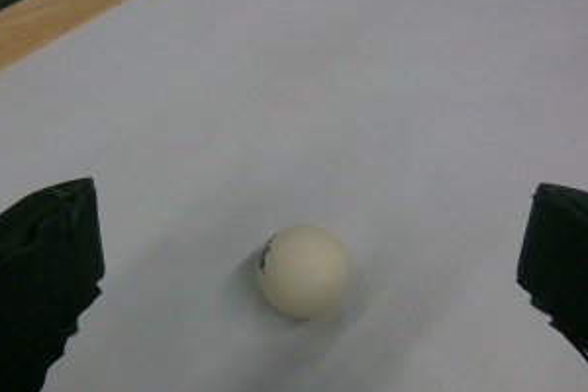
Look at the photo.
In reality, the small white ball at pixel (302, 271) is 0.037 m wide.
